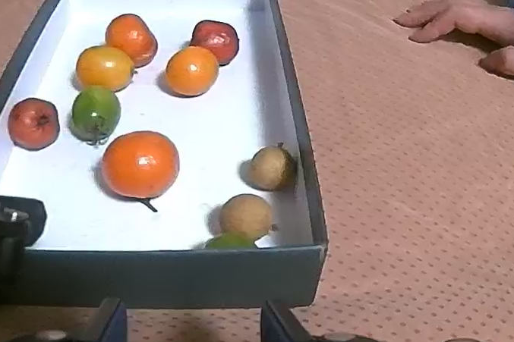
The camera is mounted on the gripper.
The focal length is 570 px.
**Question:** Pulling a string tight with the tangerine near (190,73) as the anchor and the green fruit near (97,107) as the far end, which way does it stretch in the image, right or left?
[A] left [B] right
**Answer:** A

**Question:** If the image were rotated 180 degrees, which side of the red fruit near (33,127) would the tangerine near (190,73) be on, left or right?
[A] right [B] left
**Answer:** B

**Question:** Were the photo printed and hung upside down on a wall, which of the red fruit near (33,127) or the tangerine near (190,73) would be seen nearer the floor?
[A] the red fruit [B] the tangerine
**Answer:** B

